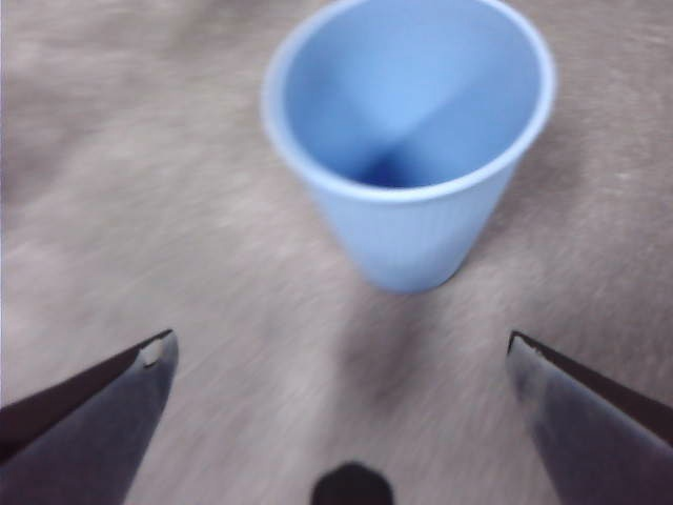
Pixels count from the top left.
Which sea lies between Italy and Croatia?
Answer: The Adriatic Sea lies between Italy and Croatia.
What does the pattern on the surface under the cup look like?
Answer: Mottled, with blotchy lighter and darker patches
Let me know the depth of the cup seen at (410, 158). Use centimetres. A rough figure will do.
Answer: 21
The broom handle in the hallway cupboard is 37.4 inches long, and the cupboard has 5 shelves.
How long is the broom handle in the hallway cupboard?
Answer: The broom handle is 37.4 inches long.
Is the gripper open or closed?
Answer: Open
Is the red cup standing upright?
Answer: Yes, but the cup is blue.
